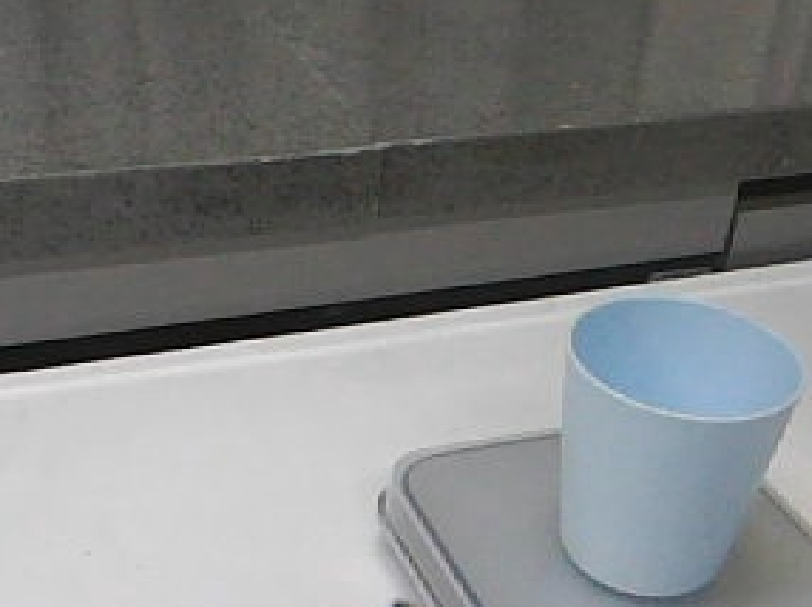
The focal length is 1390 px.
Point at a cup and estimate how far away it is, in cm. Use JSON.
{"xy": [651, 424], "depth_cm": 42.3}
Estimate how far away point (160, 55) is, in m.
0.711
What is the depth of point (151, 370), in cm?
63.9
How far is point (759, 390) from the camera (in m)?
0.458
